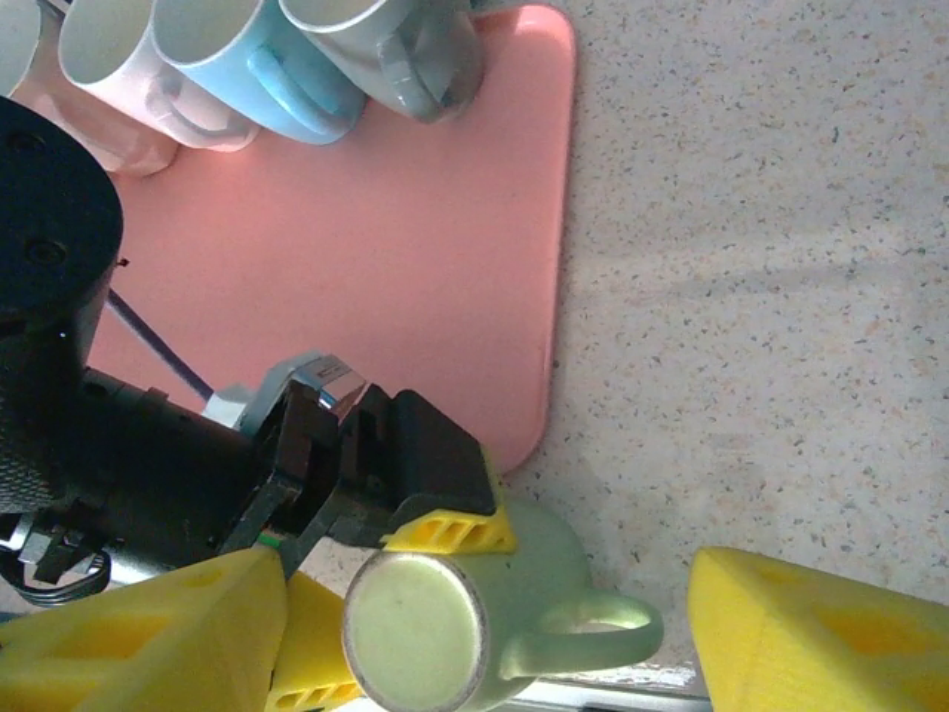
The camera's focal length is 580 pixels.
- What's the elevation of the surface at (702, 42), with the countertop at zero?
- Relative to the countertop, the height of the surface at (702, 42) is 0.000 m.
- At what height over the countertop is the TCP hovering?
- To bring its tips level with the countertop, the hand must descend 0.199 m.
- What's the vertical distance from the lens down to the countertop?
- The camera is 0.290 m above the countertop.
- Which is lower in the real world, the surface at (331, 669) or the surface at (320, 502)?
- The one that's lower is the surface at (331, 669).
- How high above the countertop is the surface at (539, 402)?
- Relative to the countertop, the height of the surface at (539, 402) is 0.000 m.
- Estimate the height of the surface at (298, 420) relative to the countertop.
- Relative to the countertop, the height of the surface at (298, 420) is 0.146 m.
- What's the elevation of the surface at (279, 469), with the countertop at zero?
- Relative to the countertop, the height of the surface at (279, 469) is 0.163 m.
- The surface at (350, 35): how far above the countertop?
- The surface at (350, 35) is 0.102 m above the countertop.
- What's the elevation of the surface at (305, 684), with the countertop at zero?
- Relative to the countertop, the height of the surface at (305, 684) is 0.102 m.
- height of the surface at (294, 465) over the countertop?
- The surface at (294, 465) is 0.158 m above the countertop.
